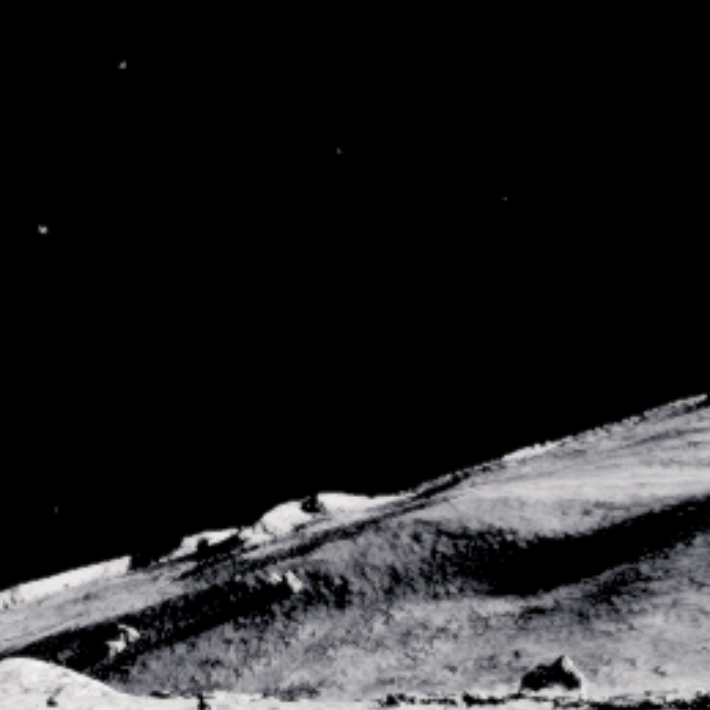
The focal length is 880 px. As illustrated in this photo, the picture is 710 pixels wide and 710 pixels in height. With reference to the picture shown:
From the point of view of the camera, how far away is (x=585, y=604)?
7293cm

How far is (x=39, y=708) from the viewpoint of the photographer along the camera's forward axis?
34.7 m

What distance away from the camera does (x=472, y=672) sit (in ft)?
203

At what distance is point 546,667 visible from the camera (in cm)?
3963
